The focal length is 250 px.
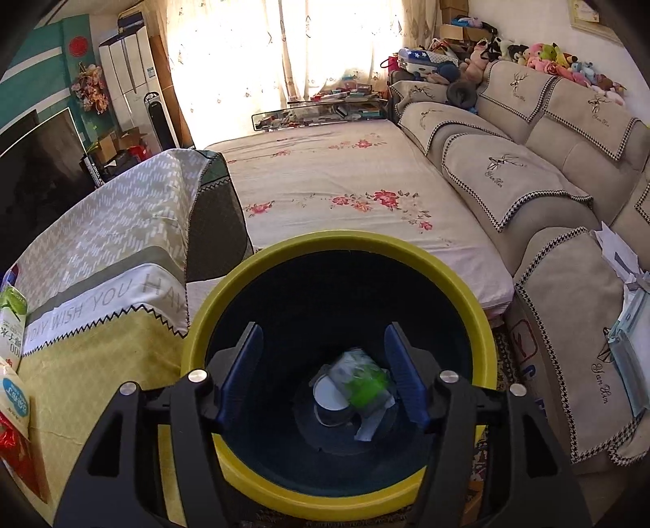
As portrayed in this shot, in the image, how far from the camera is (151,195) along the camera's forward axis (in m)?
0.27

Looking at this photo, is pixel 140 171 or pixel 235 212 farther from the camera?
pixel 235 212

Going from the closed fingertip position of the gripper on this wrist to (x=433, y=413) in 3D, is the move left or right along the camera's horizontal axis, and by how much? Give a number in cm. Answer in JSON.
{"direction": "right", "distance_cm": 3.1}

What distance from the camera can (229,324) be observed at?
8.21 inches

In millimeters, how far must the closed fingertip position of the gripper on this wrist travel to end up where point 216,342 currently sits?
115

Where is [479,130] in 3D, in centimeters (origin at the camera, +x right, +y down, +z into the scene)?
(86.5, -74.7, 102.4)

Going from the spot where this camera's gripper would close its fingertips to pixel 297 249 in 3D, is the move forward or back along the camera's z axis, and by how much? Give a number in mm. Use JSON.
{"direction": "forward", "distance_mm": 103}

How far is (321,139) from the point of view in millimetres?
1693

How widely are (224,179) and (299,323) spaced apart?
32.4 cm

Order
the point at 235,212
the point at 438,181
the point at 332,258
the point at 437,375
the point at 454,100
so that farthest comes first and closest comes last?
the point at 454,100, the point at 438,181, the point at 235,212, the point at 332,258, the point at 437,375

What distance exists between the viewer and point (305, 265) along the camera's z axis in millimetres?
241

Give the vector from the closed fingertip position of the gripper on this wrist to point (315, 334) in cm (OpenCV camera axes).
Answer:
(-0.9, 4.4, 15.3)

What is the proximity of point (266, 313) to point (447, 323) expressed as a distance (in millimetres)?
170

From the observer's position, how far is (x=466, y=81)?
51.23 inches

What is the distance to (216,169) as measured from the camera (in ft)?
1.33

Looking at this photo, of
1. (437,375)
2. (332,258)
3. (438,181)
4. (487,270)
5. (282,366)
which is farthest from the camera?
(438,181)

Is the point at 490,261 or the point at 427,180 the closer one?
the point at 490,261

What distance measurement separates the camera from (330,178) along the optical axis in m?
1.26

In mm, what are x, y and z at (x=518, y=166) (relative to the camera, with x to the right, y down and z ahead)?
(742, -376, 671)

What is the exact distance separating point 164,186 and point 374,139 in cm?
169.3

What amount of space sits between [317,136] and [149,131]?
1598 millimetres

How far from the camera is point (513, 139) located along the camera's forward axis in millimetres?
1048

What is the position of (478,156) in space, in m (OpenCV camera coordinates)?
(0.655, -0.460, 0.824)

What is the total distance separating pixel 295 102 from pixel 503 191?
2.21 meters

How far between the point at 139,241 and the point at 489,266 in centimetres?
95.1

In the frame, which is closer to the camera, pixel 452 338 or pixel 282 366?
pixel 452 338

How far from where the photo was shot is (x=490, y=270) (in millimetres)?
734
